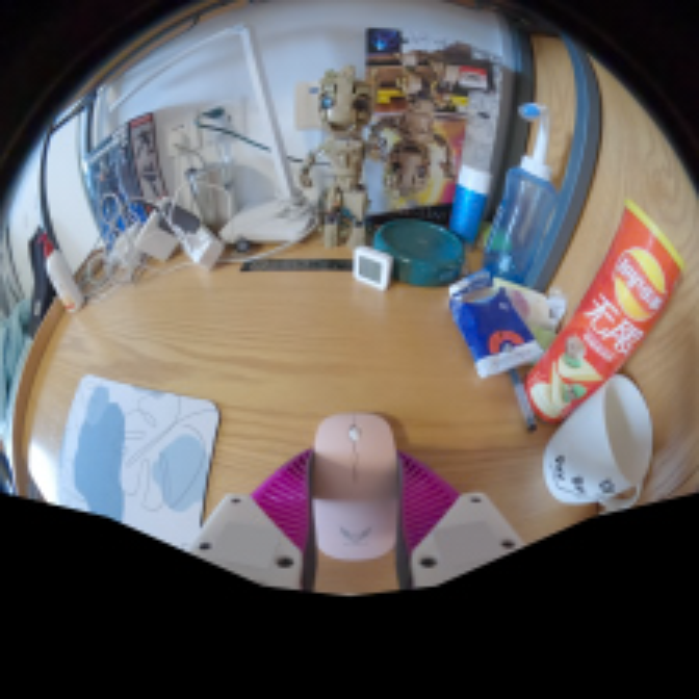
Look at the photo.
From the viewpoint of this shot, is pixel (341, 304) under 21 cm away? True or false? False
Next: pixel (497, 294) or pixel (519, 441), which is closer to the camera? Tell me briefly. Should be pixel (519, 441).
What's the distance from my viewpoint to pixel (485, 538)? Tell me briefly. About 6.6 cm.
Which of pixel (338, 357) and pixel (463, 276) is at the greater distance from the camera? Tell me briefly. Pixel (463, 276) is more distant.
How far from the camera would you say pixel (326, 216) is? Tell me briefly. 35.3 cm or so.
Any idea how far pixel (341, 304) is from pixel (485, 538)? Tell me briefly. It's about 26.9 cm.
